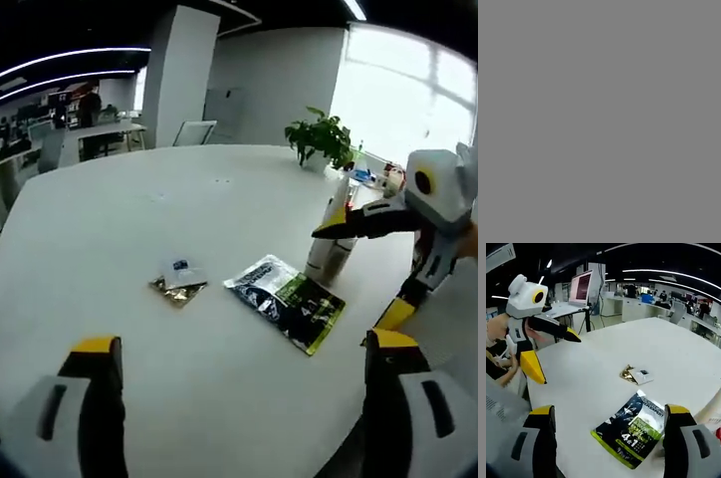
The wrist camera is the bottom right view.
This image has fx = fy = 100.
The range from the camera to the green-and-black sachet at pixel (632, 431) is 0.17m.
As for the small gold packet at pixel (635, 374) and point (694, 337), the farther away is point (694, 337).
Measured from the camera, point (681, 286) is 3.11m away.
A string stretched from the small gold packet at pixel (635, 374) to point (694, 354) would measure 0.38m.
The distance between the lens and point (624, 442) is 0.15m.
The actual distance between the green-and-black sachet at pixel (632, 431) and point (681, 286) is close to 6.29m.
